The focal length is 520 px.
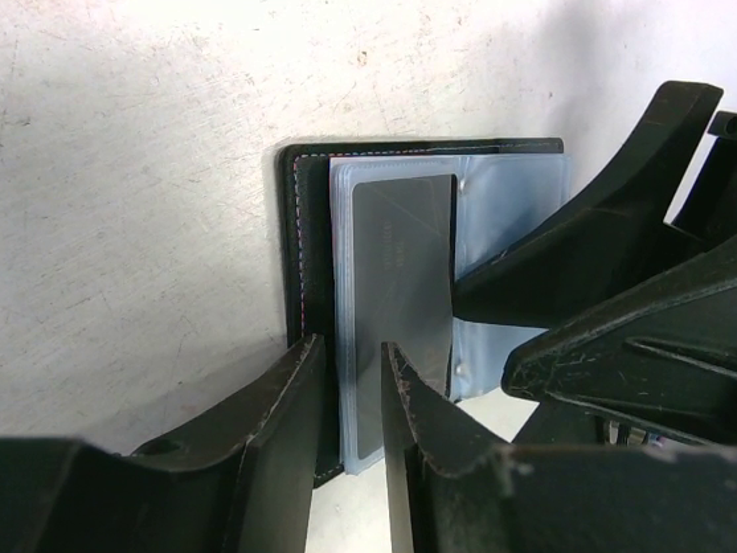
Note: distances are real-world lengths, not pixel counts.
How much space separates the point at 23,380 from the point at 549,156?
0.669ft

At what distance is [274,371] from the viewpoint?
11.3cm

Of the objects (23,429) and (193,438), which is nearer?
(193,438)

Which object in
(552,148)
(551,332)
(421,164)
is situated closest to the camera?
(551,332)

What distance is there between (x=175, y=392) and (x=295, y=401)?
0.146ft

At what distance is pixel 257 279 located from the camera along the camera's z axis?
0.139 metres

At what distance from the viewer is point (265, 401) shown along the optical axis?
9.5cm

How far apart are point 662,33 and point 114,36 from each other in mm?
328

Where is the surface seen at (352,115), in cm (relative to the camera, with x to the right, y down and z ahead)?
(-0.5, -4.7, 15.4)

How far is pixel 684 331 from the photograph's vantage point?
0.143 m

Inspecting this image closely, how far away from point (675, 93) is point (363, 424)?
0.544 ft

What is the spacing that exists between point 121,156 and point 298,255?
0.050 m

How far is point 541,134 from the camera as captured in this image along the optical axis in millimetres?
233

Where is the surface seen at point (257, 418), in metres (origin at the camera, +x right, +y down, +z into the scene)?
(-0.019, 0.024, 0.087)

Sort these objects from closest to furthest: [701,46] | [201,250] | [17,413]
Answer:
[17,413] < [201,250] < [701,46]

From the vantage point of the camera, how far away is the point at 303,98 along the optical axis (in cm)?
14.1

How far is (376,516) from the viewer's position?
0.191m

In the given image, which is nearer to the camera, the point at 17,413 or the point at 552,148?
the point at 17,413

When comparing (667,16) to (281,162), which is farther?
(667,16)

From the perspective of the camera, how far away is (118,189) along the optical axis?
111 mm

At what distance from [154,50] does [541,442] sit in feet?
0.872

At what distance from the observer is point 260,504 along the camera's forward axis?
0.068 m

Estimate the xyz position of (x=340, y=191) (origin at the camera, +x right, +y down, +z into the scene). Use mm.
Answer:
(-8, -24, 145)
